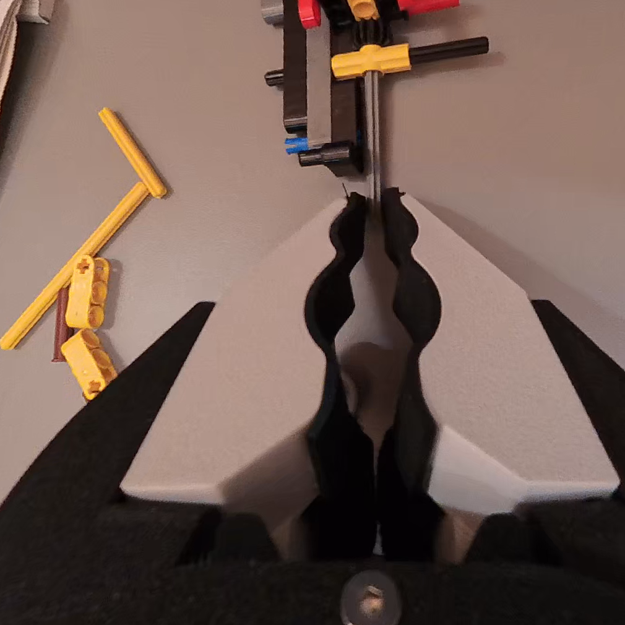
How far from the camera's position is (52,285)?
0.18 meters

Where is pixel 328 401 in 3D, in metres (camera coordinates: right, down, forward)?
(0.004, 0.013, 0.078)

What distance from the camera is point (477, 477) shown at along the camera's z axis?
67 millimetres

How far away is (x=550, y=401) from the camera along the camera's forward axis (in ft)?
0.24

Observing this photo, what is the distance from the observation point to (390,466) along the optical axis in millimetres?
145

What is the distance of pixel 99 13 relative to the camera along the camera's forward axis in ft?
0.61

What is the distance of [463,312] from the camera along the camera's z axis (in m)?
0.09

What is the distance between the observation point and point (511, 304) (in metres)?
0.09

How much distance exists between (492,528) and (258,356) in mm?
45

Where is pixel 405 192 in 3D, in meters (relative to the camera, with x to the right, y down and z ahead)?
(0.030, -0.037, 0.147)

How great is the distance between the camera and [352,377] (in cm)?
15.0

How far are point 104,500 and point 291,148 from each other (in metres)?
0.11

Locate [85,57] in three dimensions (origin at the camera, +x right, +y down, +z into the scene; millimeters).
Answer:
(-80, -94, 186)

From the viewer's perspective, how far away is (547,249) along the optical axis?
5.24 inches
